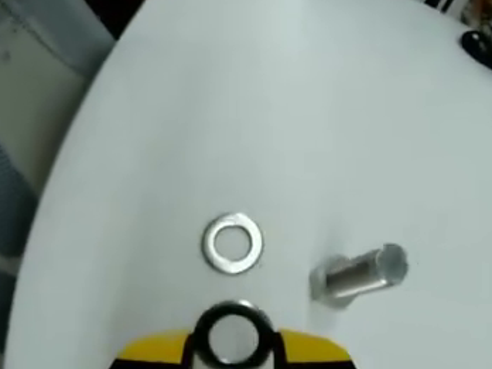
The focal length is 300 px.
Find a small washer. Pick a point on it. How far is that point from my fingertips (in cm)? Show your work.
Where the fingertips would meet: at (234, 338), depth ≈ 12.5 cm
Small washer: at (221, 263), depth ≈ 16.9 cm
Forward = object depth - fingertip depth = 16.9 - 12.5 = 4.4 cm
Right of the fingertips ≈ -0.6 cm
Down from the fingertips ≈ -2.6 cm
Total distance = √(forward² + right² + down²) = √(4.4² + (-0.6)² + (-2.6)²) = 5.1 cm
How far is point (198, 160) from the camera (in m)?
0.193
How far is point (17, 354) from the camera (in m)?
0.140
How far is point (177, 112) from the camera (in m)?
0.208
